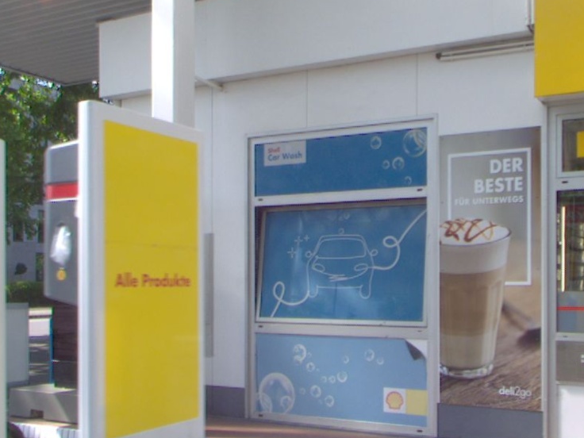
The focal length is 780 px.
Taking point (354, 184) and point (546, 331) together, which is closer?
point (546, 331)

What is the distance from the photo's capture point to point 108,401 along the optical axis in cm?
753

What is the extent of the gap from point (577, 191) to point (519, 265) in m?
0.75

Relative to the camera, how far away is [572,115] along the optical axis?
253 inches

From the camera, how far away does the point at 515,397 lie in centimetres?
644

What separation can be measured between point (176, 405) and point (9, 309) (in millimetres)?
4840

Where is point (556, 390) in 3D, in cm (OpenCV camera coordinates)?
(220, 137, 632)

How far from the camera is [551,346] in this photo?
6382mm

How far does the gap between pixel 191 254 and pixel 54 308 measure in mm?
545

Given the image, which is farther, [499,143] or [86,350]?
[86,350]

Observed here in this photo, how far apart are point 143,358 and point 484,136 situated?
14.3 feet

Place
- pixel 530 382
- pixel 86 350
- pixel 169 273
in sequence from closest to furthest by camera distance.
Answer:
pixel 169 273
pixel 530 382
pixel 86 350

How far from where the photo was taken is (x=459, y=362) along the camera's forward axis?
6712mm

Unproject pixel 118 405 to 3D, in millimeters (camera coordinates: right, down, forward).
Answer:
(-1664, 1726, 7435)

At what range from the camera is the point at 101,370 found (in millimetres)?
8087

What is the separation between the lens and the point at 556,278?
6418 mm

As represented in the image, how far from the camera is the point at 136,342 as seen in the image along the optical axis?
8.39m

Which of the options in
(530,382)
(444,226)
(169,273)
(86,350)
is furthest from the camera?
(86,350)

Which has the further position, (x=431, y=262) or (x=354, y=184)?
(x=354, y=184)

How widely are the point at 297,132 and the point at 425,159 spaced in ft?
4.51

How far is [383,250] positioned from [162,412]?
8.29 ft

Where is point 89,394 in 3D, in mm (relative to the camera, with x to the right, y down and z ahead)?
(-2021, 1693, 7752)

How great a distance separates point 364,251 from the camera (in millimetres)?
7414
